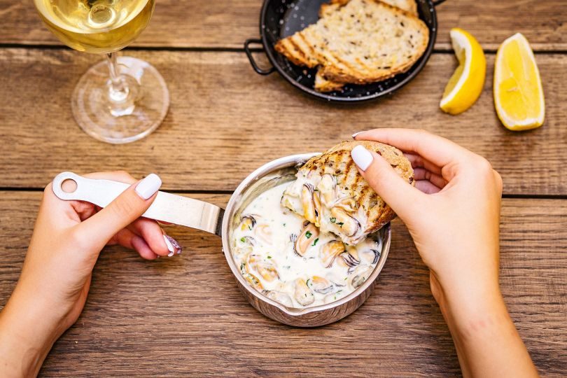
[request] Figure out the length of the pan handle located at x=155, y=211. Measure in cm.
[reply] 11.4 centimeters
[request] Need the mussel located at x=311, y=204's length. Measure in cm.
[reply] 2.8 centimeters
[request] Can I get the width of the mussel located at x=311, y=204 (cm)?
[reply] 1.2 centimeters
[request] How wide is the toasted bread with seeds located at x=343, y=192, for grasping purposes (cm)?
[reply] 6.4 centimeters
[request] i wonder if the pan handle located at x=155, y=211 is wider than 4.2 centimeters
(Y/N)
[reply] N
[request] Compare the depth of the metal saucepan located at x=227, y=229 and the lemon wedge located at x=518, y=85; which is closer to the camera?
[reply] the metal saucepan
[request] How broad is the lemon wedge located at x=518, y=85 (cm)?
[reply] 3.7 centimeters
